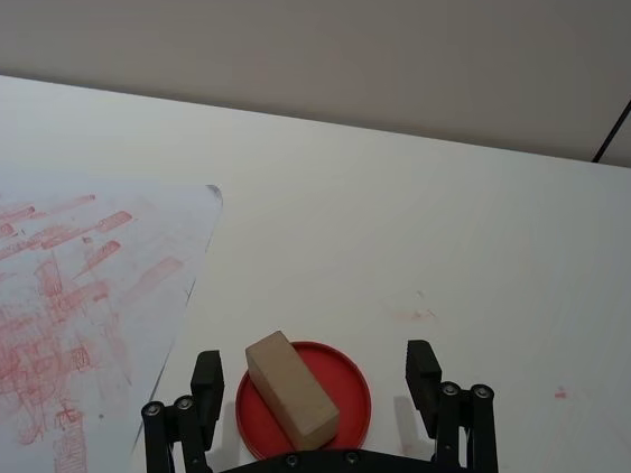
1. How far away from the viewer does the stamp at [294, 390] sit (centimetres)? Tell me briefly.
In this image, the depth of the stamp at [294, 390] is roughly 18.6 cm.
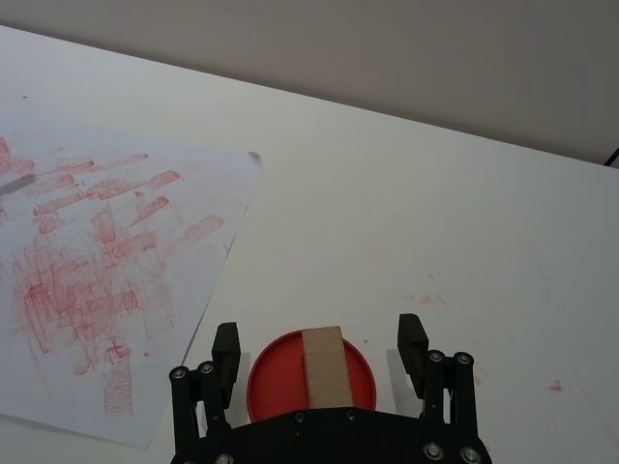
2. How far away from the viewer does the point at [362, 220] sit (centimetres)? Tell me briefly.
In this image, the depth of the point at [362, 220] is roughly 27.0 cm.
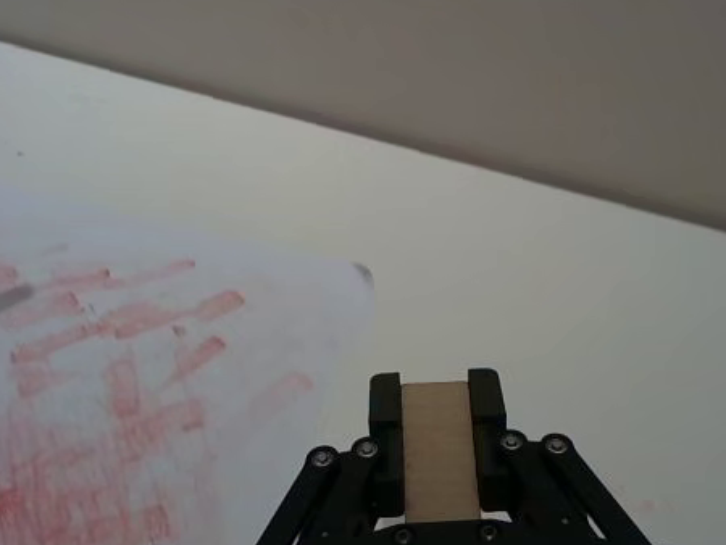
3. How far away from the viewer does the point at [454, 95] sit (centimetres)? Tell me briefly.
In this image, the depth of the point at [454, 95] is roughly 36.1 cm.
